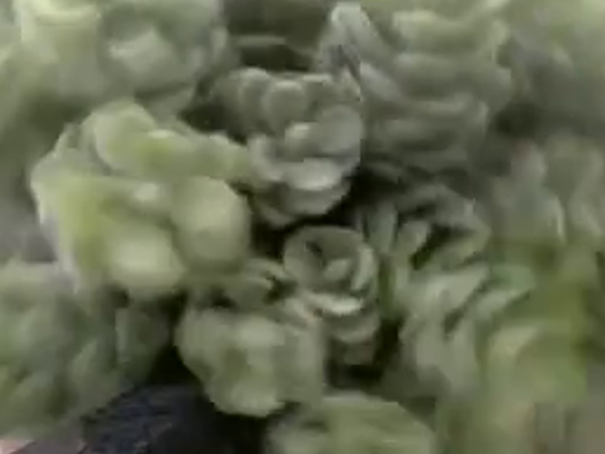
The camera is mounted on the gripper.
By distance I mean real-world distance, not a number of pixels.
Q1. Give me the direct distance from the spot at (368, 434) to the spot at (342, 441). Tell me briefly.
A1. I'd say 0.003 metres.

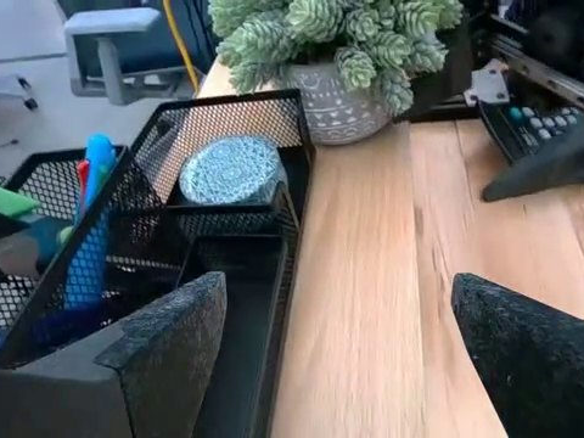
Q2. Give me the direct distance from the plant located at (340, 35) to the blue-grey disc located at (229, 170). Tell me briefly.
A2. I'd say 0.108 metres.

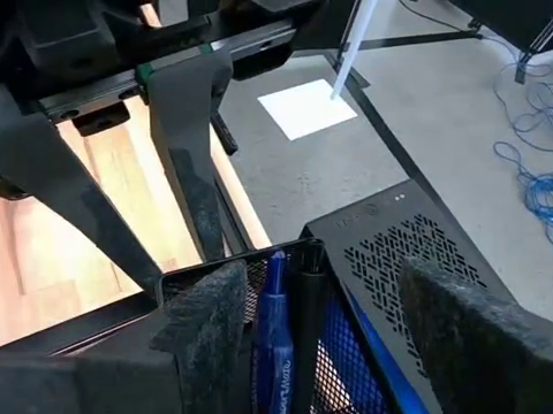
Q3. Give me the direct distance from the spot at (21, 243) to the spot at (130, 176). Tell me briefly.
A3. I'd say 0.117 metres.

